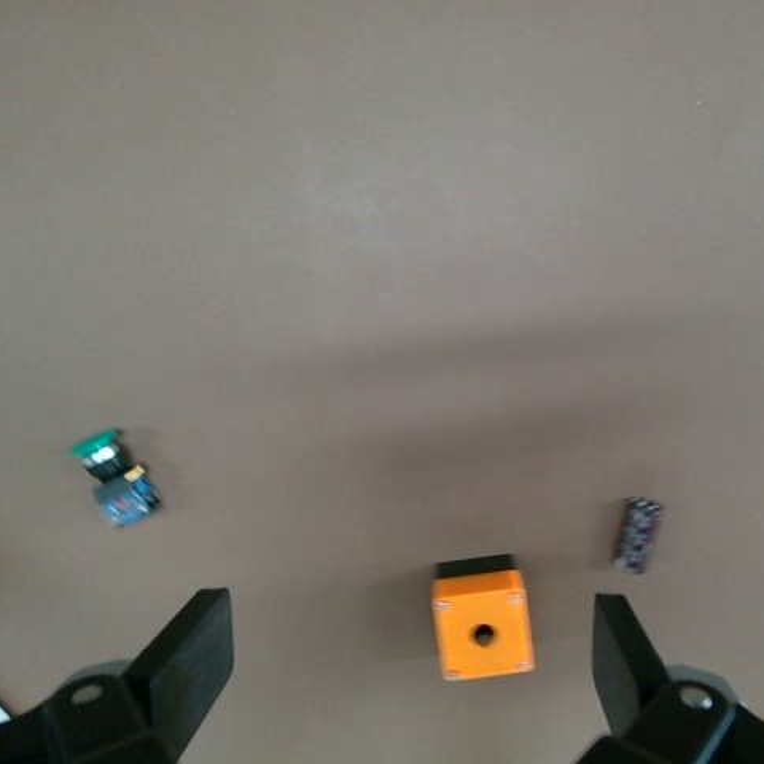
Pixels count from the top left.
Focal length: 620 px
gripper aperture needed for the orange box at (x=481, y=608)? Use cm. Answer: ~7.7 cm
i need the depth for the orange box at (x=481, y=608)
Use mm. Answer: ~506 mm
